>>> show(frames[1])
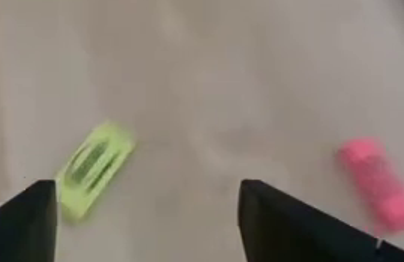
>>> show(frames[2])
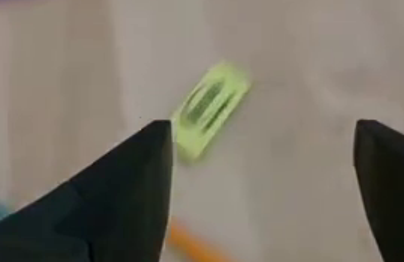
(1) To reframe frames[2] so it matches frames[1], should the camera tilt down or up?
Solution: up
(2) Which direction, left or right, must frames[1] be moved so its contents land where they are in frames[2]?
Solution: right
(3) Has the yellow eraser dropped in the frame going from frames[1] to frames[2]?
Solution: no
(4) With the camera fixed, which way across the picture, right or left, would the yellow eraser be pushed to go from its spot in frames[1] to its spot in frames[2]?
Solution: right
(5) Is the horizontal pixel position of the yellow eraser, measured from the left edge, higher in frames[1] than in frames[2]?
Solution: no
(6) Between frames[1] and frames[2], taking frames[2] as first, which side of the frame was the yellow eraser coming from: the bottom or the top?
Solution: the top
